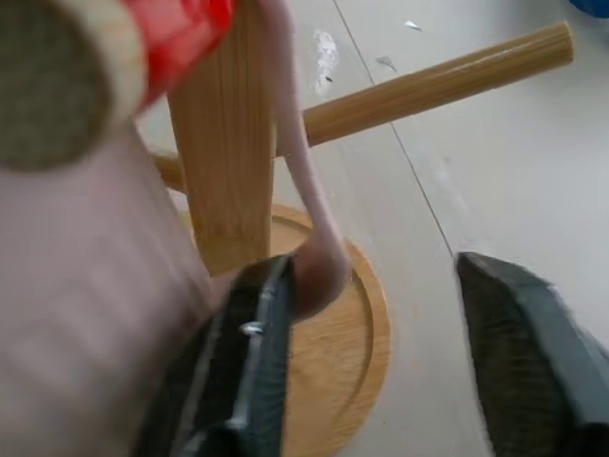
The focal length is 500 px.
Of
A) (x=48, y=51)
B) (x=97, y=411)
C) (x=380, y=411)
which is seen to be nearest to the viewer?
(x=48, y=51)

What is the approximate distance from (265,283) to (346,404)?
0.110 meters

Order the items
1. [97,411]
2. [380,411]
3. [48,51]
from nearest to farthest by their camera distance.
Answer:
[48,51]
[97,411]
[380,411]

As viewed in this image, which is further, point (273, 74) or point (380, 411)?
point (380, 411)

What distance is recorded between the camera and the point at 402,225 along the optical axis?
22.5cm

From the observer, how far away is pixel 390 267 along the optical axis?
0.699 ft

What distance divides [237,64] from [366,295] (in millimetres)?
134

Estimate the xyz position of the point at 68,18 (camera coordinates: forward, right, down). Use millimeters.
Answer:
(51, -24, -22)

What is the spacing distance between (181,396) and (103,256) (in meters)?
0.023

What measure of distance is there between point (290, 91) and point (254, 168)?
0.034 meters

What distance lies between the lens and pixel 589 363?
0.062m

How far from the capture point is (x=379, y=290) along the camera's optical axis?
20.5cm

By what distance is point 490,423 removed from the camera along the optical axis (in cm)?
8.2

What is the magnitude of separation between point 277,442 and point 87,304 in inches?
1.29

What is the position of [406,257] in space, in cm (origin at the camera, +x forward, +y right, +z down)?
(21.6, 4.4, 1.3)

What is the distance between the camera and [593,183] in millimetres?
233

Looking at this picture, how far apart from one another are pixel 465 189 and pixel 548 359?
180mm

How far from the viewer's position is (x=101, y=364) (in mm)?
74

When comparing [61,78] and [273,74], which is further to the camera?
[273,74]

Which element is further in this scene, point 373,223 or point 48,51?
point 373,223

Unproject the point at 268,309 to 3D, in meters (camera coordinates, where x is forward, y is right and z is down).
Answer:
(0.074, -0.005, 0.012)

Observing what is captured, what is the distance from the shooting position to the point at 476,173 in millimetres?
237

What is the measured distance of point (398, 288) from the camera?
206 mm
